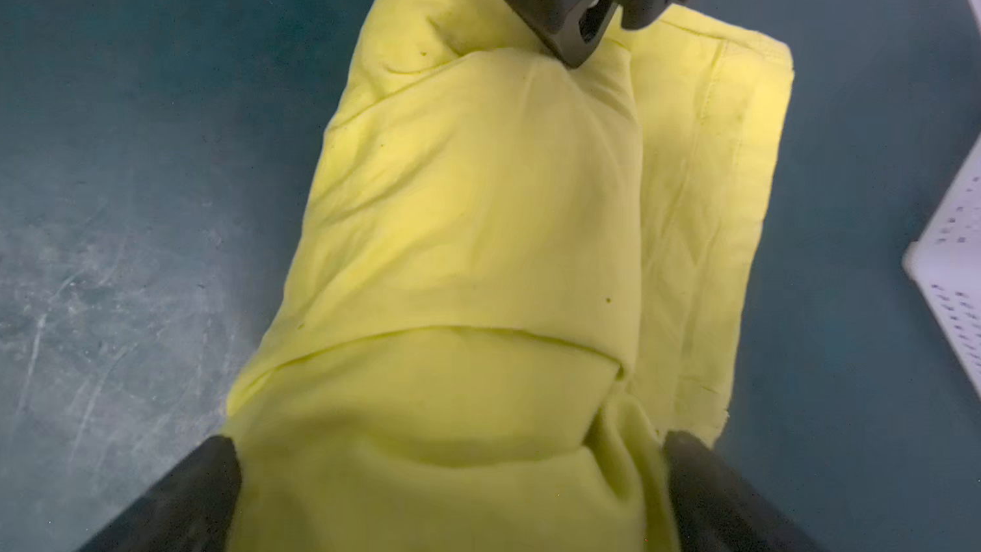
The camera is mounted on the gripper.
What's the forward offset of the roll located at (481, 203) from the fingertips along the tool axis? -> 55 millimeters.
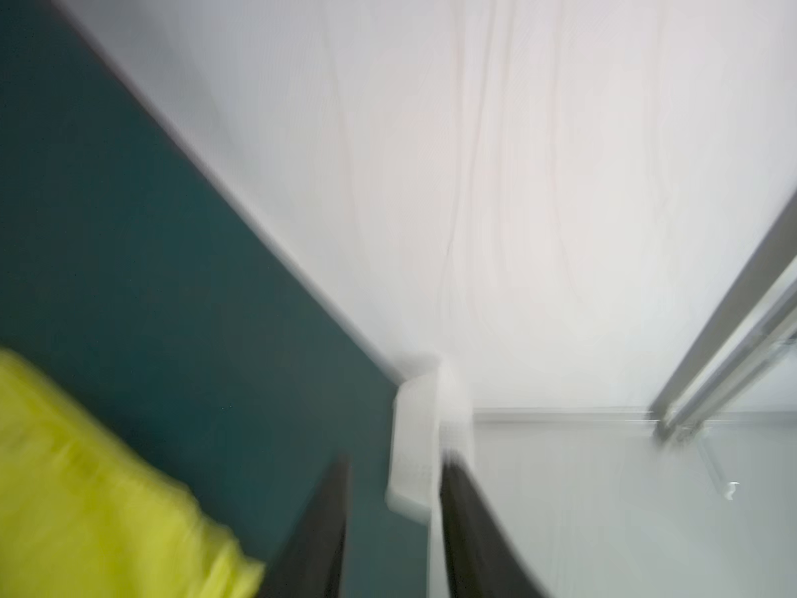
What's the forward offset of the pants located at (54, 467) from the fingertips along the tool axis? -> 68 millimeters.
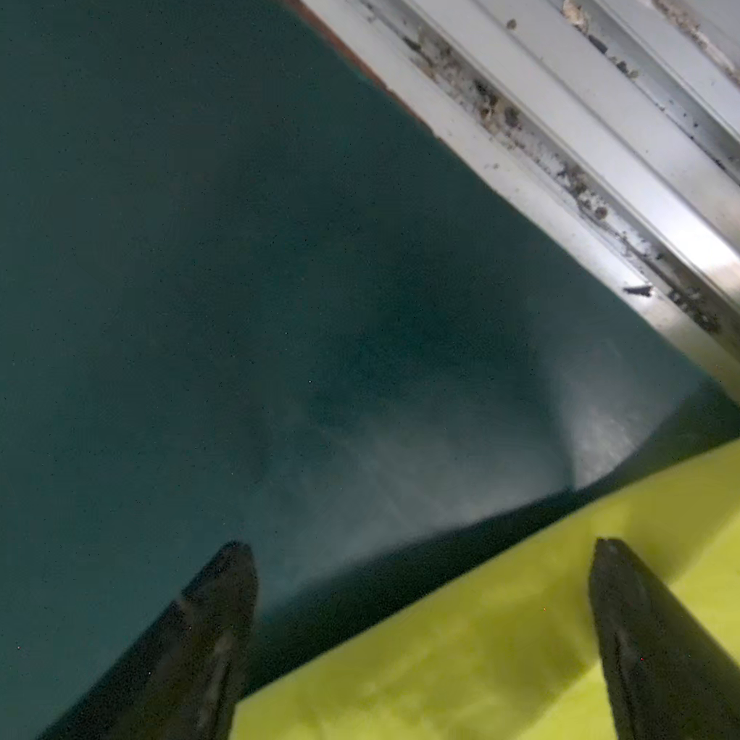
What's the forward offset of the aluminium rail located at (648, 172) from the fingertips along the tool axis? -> 50 millimeters.
